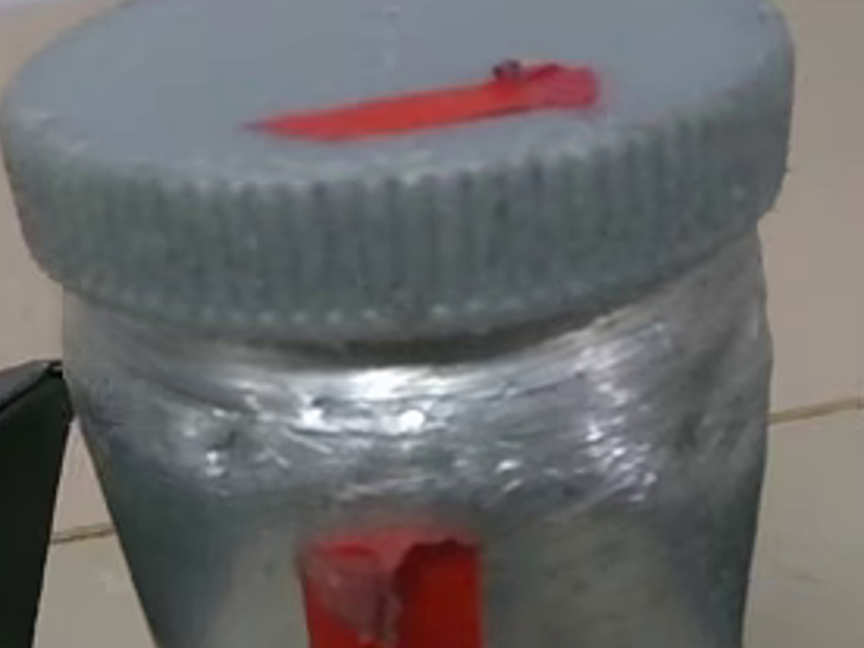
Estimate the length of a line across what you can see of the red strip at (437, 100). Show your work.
Actual size: about 1.8 cm
Edges: (254, 125), (596, 79)
Apparent size = sqrt((596 - 254)^2 + (125 - 79)^2) = 345 px
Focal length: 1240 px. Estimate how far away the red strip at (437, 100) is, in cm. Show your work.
Depth = focal length * actual size / apparent size = 1240 * 1.8 / 345 = 6.5 cm
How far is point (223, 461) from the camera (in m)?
0.068
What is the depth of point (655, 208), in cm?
6.4
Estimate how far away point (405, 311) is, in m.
0.060
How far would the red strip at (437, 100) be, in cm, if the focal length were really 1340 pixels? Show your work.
Depth = focal length * actual size / apparent size = 1340 * 1.8 / 345 = 7.0 cm
